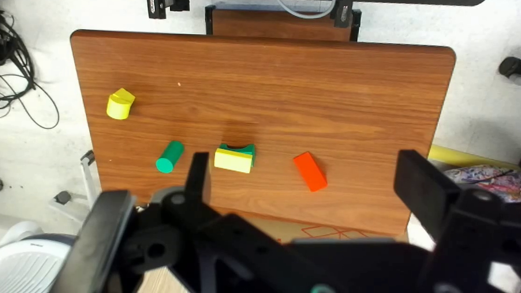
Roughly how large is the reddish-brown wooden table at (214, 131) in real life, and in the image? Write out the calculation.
Physical size ≈ 59.1 cm
Edge pixels: (89, 126), (431, 142)
Apparent size = √((431 - 89)² + (142 - 126)²) = 342 px
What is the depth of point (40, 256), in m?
0.821
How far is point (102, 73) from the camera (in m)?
0.589
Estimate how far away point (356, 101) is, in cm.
52.0
